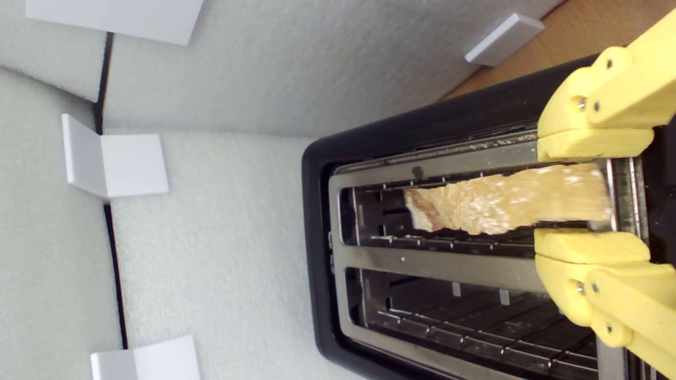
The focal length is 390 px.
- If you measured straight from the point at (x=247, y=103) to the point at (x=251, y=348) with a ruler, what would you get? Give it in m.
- about 0.284 meters
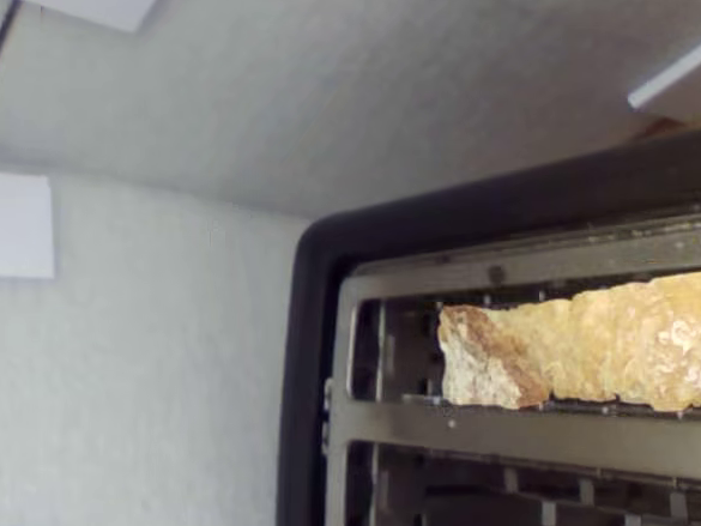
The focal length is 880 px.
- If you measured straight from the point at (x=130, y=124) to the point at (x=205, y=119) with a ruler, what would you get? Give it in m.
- about 0.049 meters
